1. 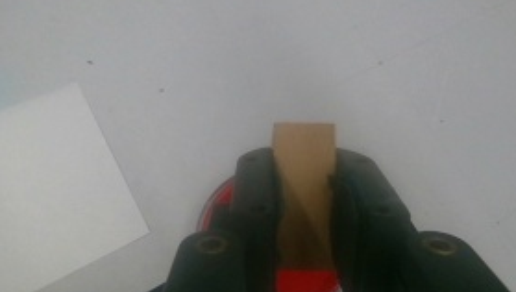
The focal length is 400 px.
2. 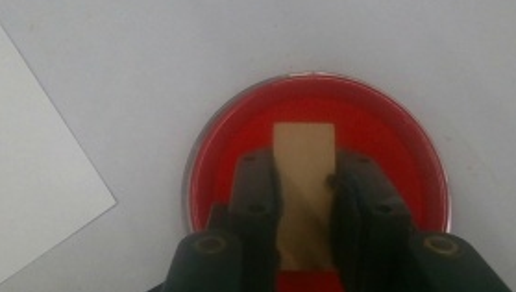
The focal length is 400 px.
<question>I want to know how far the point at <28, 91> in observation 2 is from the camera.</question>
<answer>Looks like 142 mm.</answer>
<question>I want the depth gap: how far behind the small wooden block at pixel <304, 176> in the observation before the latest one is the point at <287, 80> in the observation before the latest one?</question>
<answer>It's 152 mm deeper.</answer>
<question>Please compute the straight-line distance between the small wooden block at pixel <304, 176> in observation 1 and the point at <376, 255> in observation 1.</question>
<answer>~28 mm</answer>
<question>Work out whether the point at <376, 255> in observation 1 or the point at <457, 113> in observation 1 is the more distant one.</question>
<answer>The point at <457, 113> in observation 1 lies farther out.</answer>
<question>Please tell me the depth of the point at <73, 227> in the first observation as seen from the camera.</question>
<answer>205 mm, roughly.</answer>
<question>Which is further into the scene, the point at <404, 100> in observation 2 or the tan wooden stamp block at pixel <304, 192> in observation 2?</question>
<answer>The point at <404, 100> in observation 2 sits farther back.</answer>
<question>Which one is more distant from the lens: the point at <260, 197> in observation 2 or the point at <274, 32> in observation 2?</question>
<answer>It's the point at <274, 32> in observation 2.</answer>
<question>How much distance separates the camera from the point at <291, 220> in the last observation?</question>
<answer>Close to 94 mm.</answer>
